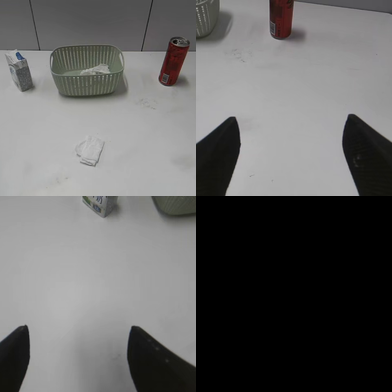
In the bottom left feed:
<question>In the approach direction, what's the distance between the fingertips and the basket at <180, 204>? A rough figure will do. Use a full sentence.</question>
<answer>Depth-wise, along the approach, the basket at <180, 204> lies in front of the fingers by 30 centimeters.</answer>
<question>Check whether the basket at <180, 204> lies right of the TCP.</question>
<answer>yes</answer>
